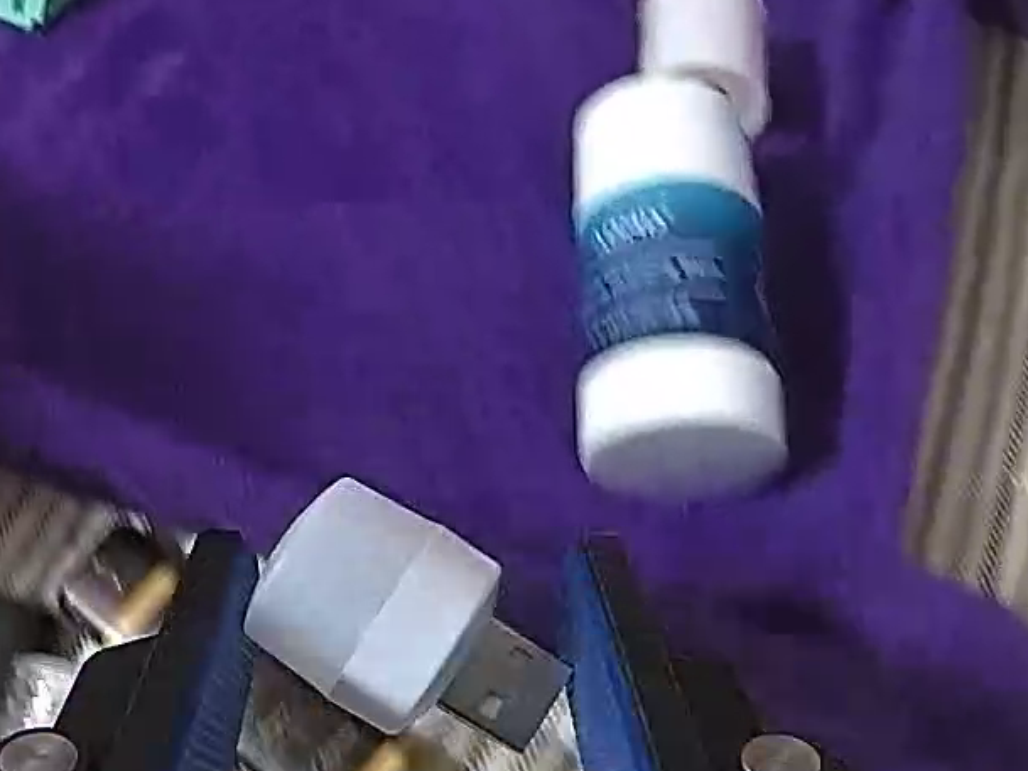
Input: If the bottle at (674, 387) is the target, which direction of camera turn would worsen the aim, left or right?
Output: left
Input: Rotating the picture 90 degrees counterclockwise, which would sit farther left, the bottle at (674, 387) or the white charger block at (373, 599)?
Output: the bottle
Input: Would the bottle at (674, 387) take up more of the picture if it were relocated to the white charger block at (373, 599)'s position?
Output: yes
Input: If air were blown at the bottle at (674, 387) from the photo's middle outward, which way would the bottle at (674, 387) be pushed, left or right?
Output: right
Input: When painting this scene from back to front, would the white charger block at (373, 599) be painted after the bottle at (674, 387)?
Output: yes
